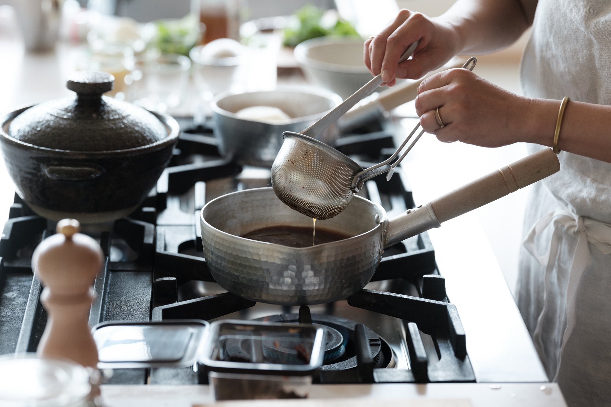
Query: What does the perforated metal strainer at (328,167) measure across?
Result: About 8.5 centimeters
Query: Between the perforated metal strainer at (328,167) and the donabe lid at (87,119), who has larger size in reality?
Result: The perforated metal strainer
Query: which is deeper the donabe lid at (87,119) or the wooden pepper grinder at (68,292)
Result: The donabe lid
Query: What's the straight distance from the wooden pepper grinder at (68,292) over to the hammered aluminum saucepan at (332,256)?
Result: About 26.5 centimeters
